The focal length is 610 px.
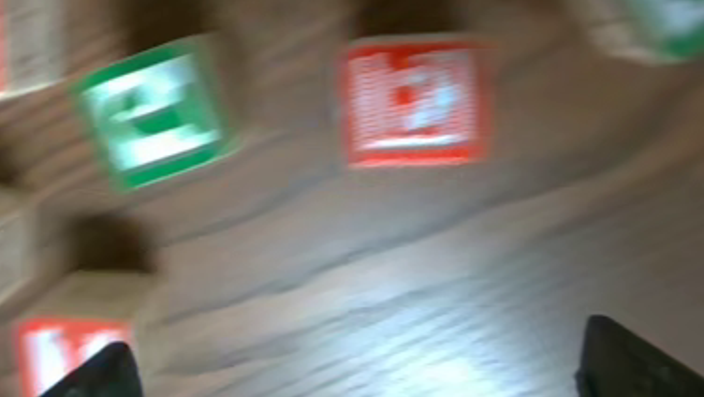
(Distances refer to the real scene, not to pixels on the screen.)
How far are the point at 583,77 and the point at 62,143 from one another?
15.2 cm

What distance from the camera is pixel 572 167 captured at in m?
0.175

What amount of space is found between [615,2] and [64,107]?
5.98 inches

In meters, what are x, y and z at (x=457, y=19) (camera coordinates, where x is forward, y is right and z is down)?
(0.164, 0.029, -0.049)

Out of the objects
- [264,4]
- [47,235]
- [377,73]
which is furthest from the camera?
[47,235]

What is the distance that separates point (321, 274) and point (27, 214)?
92mm

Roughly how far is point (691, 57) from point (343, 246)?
0.111 m

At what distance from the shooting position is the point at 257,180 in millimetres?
180

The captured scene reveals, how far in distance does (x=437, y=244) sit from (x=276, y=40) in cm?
7.6

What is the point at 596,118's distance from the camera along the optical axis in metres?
0.170

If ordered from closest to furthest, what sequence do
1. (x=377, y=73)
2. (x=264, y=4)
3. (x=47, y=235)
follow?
(x=377, y=73) → (x=264, y=4) → (x=47, y=235)

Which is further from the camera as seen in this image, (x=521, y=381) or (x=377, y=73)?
(x=521, y=381)

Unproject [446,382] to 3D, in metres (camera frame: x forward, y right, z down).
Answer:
(0.198, 0.030, 0.059)

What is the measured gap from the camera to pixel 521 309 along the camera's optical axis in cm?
18.9

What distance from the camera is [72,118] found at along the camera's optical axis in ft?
0.582

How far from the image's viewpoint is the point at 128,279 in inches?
7.35

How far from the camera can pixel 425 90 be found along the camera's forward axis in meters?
0.140

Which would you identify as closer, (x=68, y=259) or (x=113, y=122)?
(x=113, y=122)

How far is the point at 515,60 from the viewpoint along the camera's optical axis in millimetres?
167

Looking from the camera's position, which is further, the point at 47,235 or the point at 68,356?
the point at 47,235

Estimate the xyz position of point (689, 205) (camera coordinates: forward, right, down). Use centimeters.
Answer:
(17.6, 9.8, 0.2)

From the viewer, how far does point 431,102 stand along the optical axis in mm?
141
